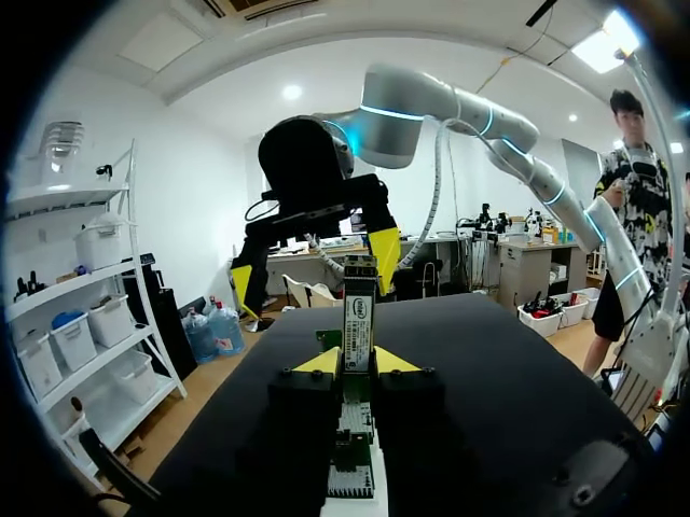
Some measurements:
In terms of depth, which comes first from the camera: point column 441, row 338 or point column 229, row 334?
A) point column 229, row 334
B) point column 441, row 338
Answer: B)
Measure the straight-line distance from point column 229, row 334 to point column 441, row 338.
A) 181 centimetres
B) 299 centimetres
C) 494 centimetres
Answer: A)
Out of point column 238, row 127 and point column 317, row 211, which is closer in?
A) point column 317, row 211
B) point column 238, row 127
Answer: A)
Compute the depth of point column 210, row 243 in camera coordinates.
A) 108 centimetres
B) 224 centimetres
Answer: B)
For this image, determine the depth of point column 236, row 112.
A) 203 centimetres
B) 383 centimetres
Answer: A)
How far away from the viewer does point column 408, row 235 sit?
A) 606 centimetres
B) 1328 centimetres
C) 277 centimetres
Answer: C)
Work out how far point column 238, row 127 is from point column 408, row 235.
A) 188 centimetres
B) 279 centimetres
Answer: B)
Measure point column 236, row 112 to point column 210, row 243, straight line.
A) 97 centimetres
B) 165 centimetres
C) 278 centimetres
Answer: B)
